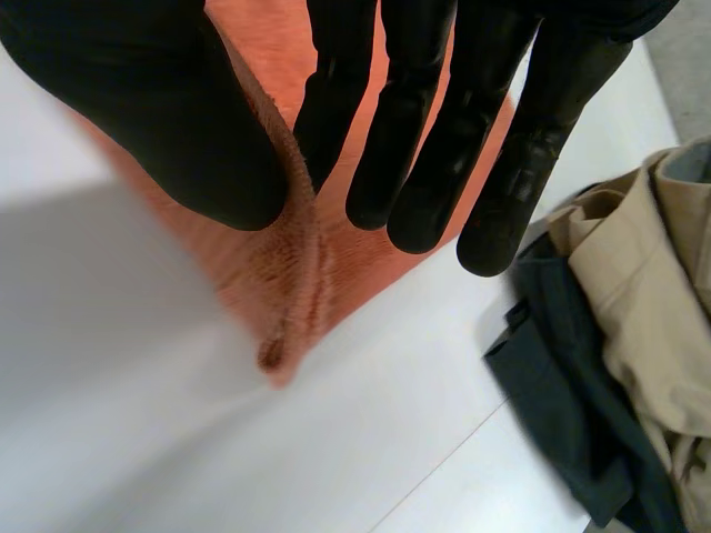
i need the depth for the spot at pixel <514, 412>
The camera is 30.3 centimeters from the spot at pixel <514, 412>.
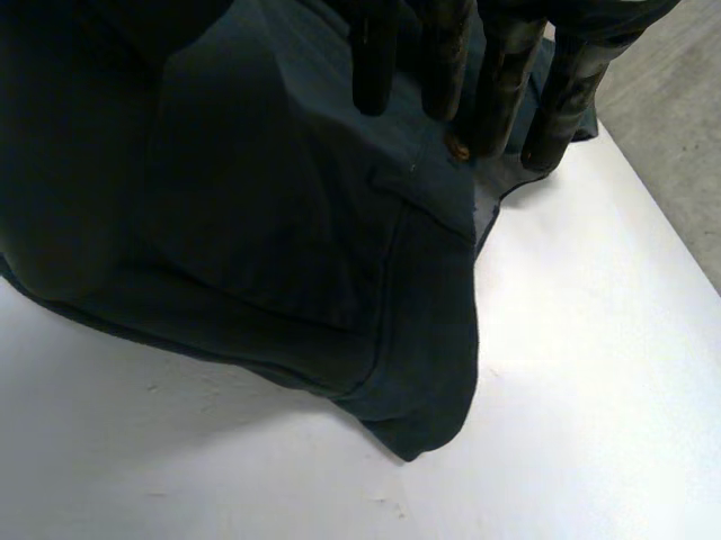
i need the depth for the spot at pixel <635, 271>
The camera is 36.2 centimeters from the spot at pixel <635, 271>.
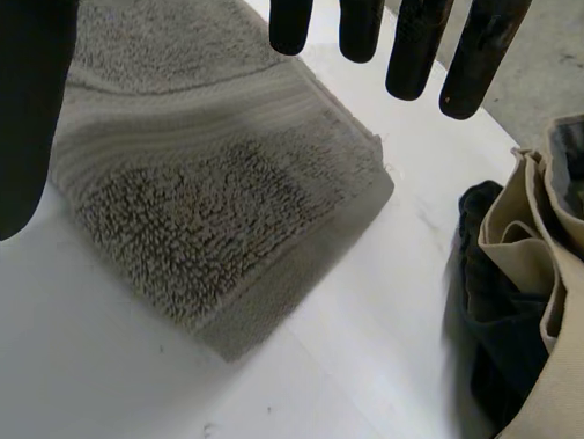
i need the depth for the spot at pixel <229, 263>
The camera is 17.6 centimeters from the spot at pixel <229, 263>.
